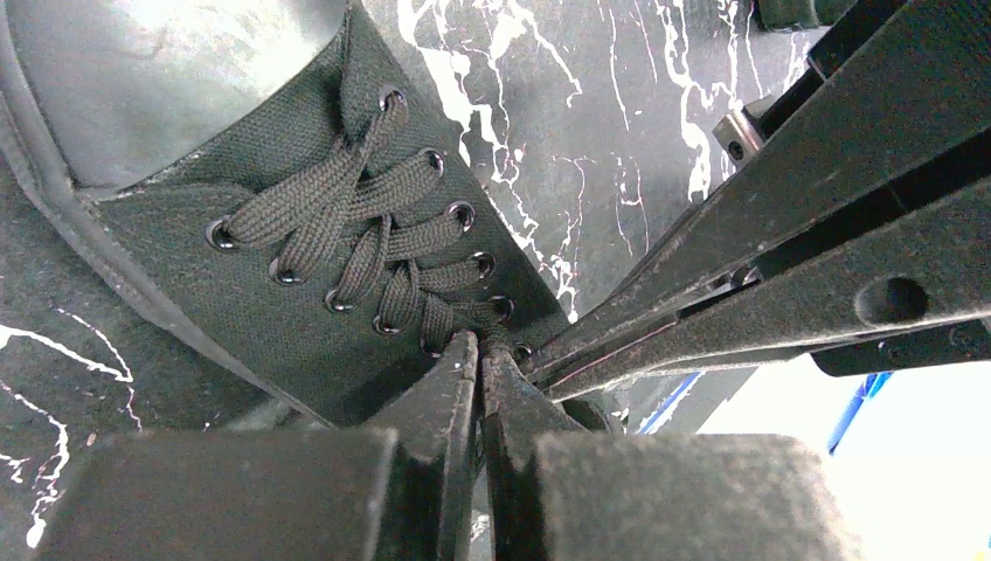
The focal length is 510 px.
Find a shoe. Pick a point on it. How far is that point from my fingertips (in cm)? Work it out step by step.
Where the fingertips would meet: at (478, 345), depth ≈ 14.9 cm
Shoe: at (304, 242), depth ≈ 11.4 cm
Forward = object depth - fingertip depth = 11.4 - 14.9 = -3.5 cm
Right of the fingertips ≈ -3.9 cm
Down from the fingertips ≈ -2.7 cm
Straight-line distance = sqrt(forward^2 + right^2 + down^2) = sqrt((-3.5)^2 + (-3.9)^2 + (-2.7)^2) = 5.9 cm
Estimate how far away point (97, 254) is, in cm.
10.5
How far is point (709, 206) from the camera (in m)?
0.099
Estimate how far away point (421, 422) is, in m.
0.083
